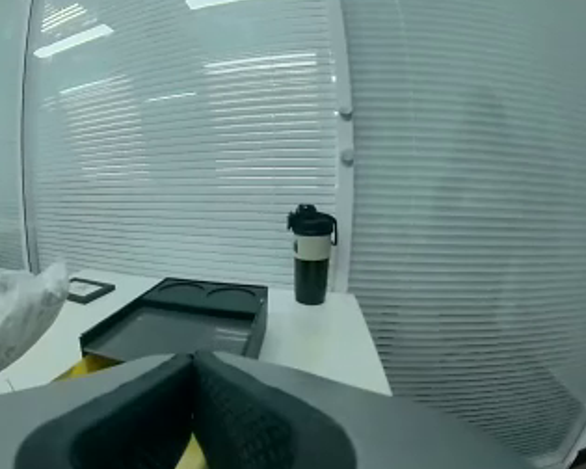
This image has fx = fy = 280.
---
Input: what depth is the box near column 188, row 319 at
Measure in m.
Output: 0.382 m
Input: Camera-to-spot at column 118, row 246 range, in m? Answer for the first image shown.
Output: 0.706 m
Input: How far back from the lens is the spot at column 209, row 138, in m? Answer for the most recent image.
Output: 0.650 m
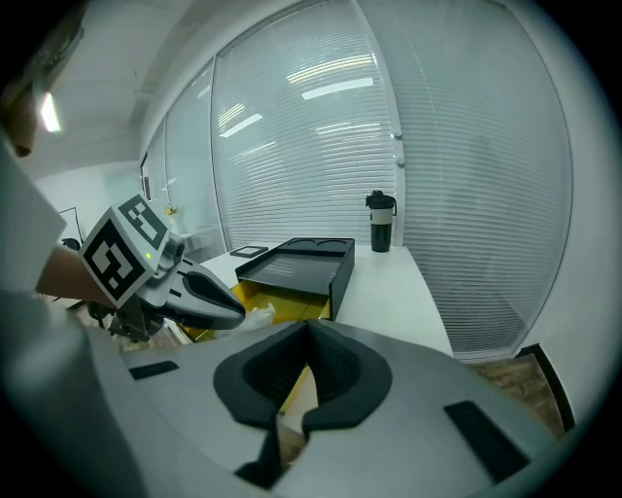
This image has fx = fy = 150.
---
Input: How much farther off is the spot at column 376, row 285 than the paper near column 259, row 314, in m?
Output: 0.113 m
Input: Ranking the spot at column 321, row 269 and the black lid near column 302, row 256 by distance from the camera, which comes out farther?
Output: the black lid near column 302, row 256
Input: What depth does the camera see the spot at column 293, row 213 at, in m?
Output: 0.690 m
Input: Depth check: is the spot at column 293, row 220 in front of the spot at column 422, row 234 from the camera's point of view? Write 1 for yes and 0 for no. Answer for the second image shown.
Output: 0
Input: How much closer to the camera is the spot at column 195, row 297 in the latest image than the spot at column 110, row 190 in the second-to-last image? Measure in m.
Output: 0.547 m
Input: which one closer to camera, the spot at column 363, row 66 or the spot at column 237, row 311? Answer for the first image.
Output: the spot at column 237, row 311
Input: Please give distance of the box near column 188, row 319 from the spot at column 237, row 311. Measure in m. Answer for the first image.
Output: 0.072 m
